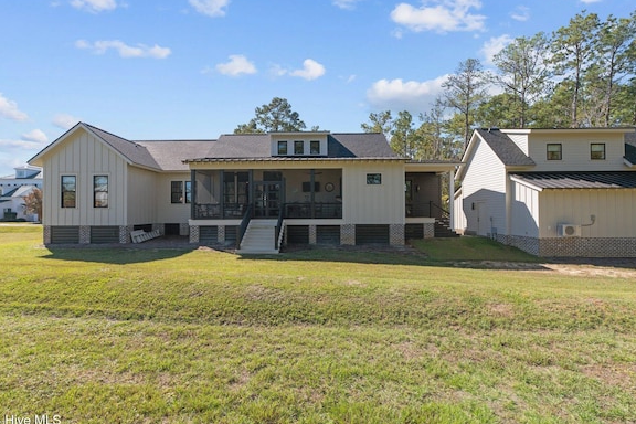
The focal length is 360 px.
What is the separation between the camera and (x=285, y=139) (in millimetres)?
19273

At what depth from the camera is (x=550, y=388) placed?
4.13 meters

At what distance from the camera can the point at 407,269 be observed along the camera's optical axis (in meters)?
11.2

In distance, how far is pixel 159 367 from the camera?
14.9 ft

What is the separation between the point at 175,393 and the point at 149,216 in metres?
17.2

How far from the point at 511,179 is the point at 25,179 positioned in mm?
68293

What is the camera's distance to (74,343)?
5.19 m

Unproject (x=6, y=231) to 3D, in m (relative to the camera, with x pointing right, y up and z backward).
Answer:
(-22.80, -1.40, -25.90)

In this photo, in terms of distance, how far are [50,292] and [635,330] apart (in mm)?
10546

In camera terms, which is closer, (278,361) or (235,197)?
(278,361)

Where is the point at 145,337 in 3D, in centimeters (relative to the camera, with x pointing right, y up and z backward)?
(-263, -190, -544)

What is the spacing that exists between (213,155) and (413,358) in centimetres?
1628

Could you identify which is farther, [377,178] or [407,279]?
[377,178]

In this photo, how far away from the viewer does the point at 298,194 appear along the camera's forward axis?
19.9 m

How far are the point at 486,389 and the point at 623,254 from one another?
51.4 ft

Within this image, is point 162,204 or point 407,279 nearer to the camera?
point 407,279

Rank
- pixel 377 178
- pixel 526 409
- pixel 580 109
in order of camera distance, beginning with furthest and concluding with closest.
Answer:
pixel 580 109
pixel 377 178
pixel 526 409

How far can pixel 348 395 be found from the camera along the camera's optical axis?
12.9 ft

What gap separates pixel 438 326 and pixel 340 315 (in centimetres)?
164

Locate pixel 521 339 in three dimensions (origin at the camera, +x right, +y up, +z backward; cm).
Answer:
(303, -190, -540)

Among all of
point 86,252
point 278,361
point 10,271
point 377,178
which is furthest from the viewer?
point 377,178

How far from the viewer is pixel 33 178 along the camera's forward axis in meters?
57.1

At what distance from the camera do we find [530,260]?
14431mm
